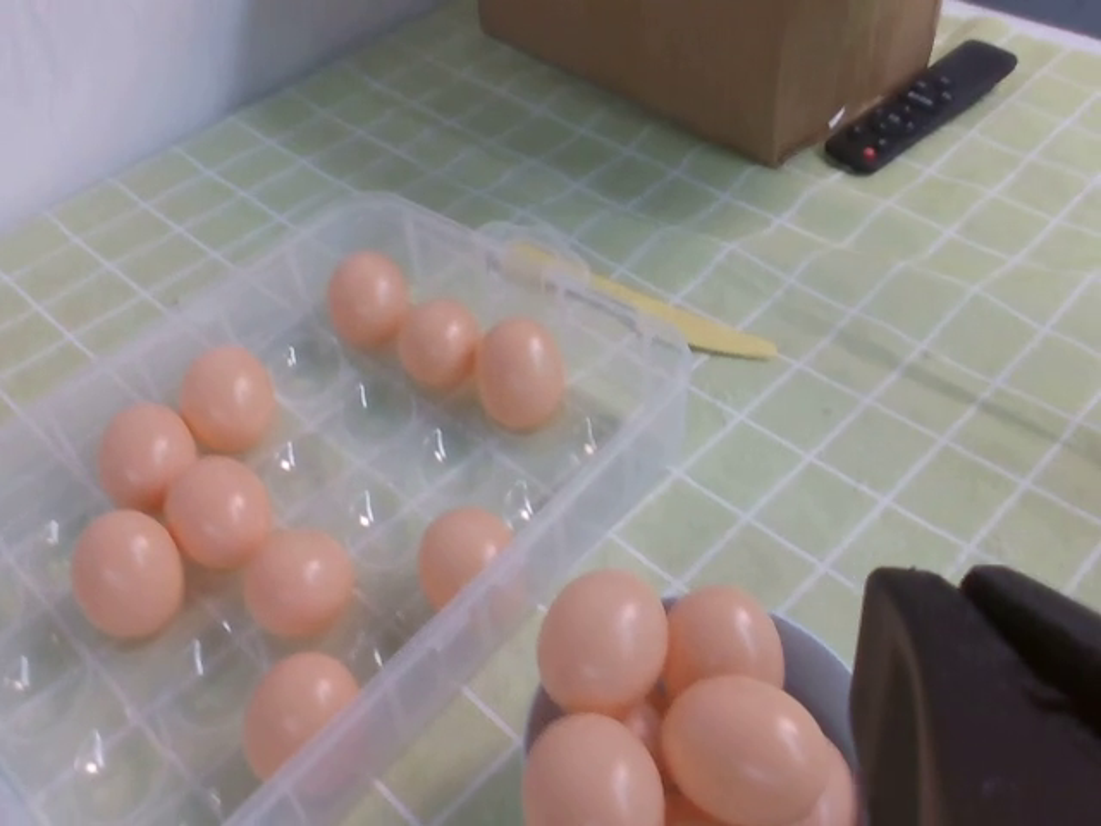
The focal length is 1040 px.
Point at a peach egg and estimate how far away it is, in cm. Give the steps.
Position in the image: (147, 446)
Endpoints: (111, 495), (175, 412)
Size in the image = √((175 − 111)² + (495 − 412)²) = 105 px
Real size ≈ 4.5 cm
Depth = focal length × real size ÷ size in the image = 1040 × 4.5 ÷ 105 = 44.6 cm
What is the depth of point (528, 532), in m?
0.39
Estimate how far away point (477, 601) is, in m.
0.37
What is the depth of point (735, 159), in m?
0.66
